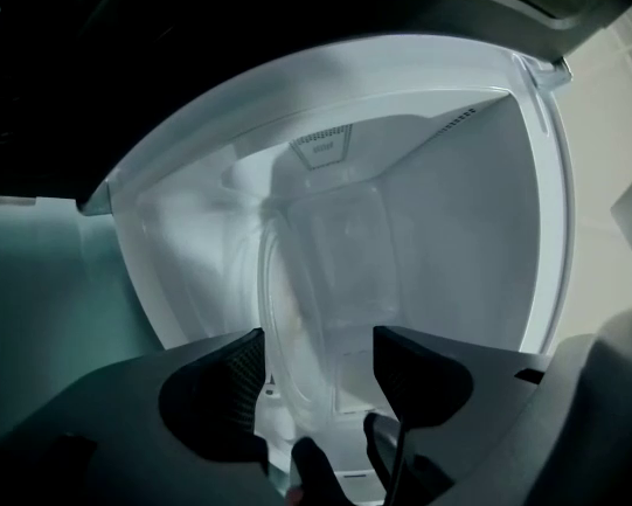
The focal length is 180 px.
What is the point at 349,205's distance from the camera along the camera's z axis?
0.300m

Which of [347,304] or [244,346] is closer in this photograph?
[244,346]

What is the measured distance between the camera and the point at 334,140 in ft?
0.481

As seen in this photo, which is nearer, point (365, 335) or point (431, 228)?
point (431, 228)

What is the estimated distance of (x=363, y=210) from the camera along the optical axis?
300mm

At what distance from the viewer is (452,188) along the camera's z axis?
13.2 cm

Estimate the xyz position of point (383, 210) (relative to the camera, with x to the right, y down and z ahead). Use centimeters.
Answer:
(12.0, -7.4, 29.5)

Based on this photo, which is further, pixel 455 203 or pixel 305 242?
pixel 305 242

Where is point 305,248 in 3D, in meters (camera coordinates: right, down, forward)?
(-0.019, -0.008, 0.314)

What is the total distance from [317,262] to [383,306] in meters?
0.161

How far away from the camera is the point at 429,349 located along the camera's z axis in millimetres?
51

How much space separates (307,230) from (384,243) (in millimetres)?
142

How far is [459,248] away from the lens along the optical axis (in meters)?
0.148

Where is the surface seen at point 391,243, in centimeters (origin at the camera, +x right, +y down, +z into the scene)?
(13.8, -1.6, 30.6)

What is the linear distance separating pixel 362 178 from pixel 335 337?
0.294 metres

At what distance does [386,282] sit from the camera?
32.3cm

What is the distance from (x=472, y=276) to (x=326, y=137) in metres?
0.188

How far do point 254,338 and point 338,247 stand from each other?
25.7cm

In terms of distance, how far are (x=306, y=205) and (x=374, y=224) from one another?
12.6 centimetres

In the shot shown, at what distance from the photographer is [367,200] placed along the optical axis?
0.968ft

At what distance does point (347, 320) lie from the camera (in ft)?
1.115

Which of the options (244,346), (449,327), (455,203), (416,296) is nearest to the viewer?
(244,346)

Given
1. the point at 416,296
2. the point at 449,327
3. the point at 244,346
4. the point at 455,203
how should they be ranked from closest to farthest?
the point at 244,346 → the point at 455,203 → the point at 449,327 → the point at 416,296
